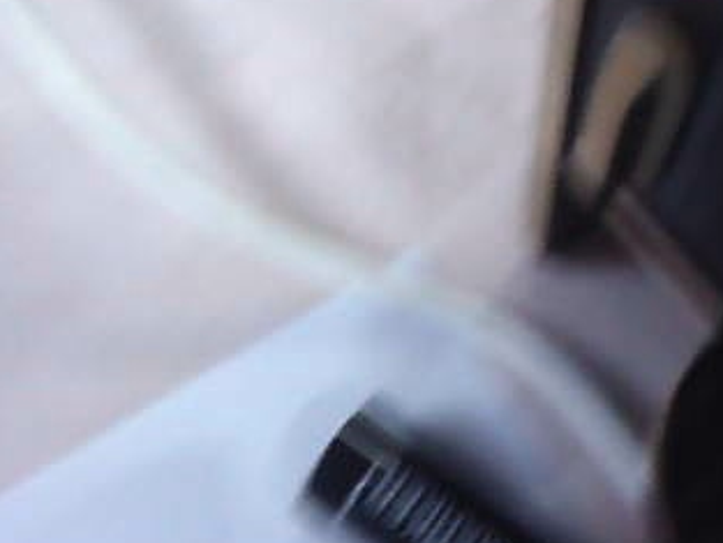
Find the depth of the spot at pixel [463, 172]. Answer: Measured from the camera, the spot at pixel [463, 172] is 18.1cm away.
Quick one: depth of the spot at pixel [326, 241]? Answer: From where the picture was taken, the spot at pixel [326, 241] is about 17.9cm away.
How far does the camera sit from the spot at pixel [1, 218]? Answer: The spot at pixel [1, 218] sits 18.7cm from the camera.
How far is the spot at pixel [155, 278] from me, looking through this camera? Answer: The distance from the camera to the spot at pixel [155, 278] is 18.0cm.
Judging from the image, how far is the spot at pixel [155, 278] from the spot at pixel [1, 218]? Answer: Between the spot at pixel [155, 278] and the spot at pixel [1, 218], the distance is 3.0cm.
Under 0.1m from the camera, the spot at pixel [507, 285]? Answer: no
